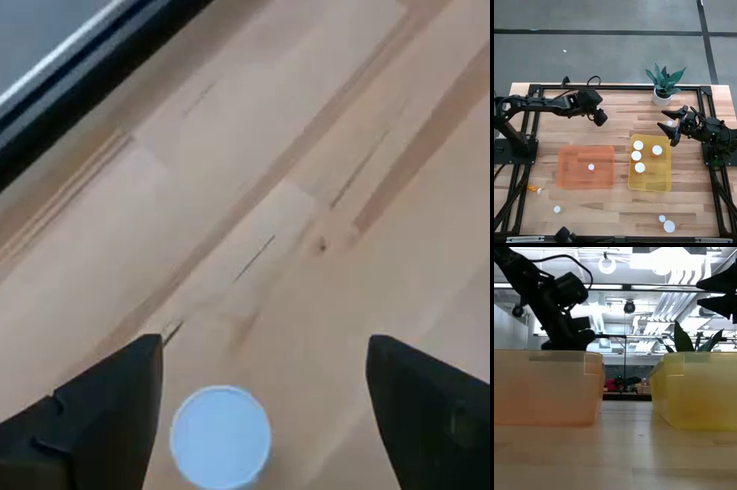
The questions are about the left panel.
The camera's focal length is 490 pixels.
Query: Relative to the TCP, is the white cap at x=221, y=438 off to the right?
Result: No.
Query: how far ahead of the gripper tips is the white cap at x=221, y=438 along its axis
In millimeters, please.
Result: 6 mm.
